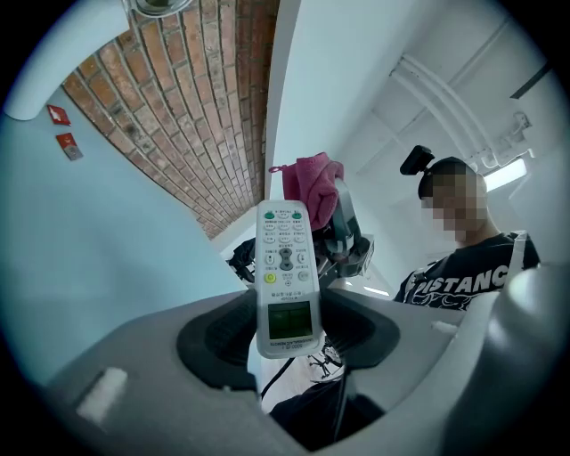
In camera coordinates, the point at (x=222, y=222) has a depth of 1393 mm.
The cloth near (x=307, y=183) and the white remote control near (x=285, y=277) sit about 85 mm from each other.
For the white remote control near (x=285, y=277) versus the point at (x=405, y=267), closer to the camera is the white remote control near (x=285, y=277).
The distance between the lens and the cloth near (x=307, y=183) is 120 mm.
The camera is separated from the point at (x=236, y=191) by 1115 mm.
